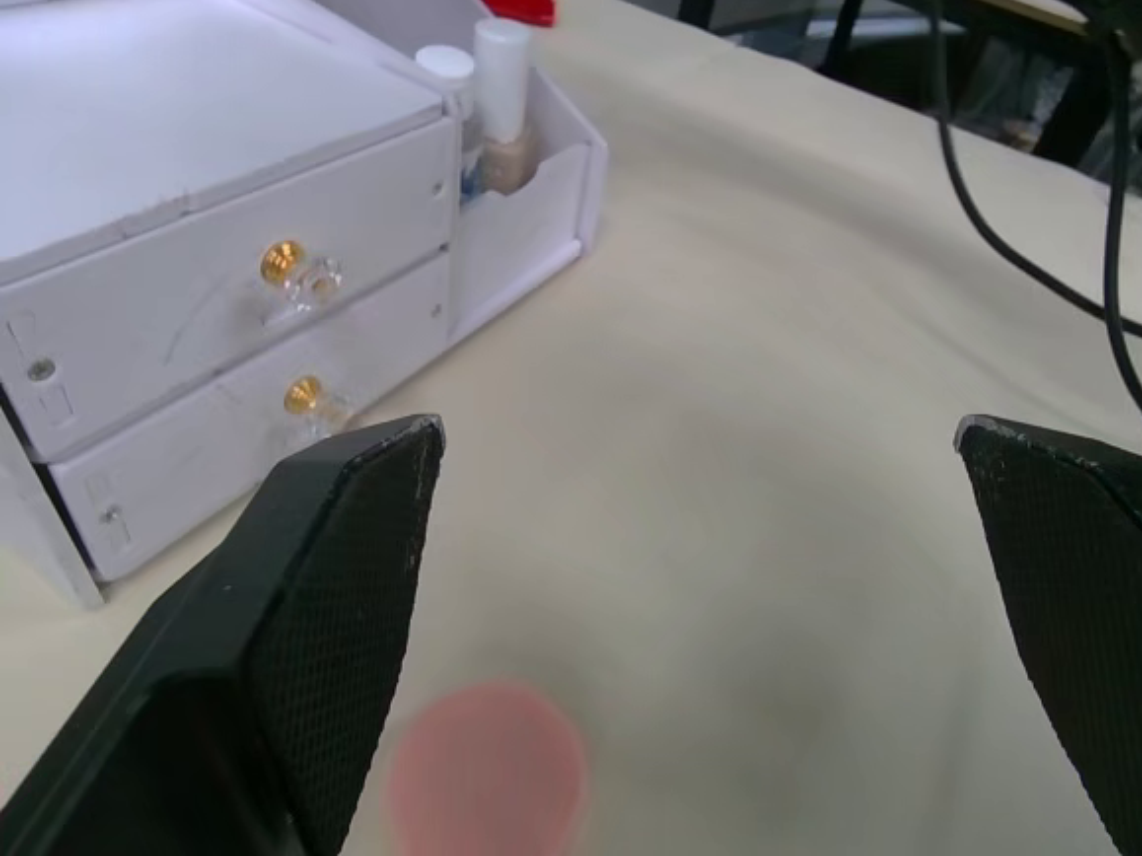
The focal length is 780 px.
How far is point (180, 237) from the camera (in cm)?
20.2
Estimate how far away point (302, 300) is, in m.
0.241
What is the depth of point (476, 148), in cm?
32.9
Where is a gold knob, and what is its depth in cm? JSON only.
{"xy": [279, 263], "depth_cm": 22.7}
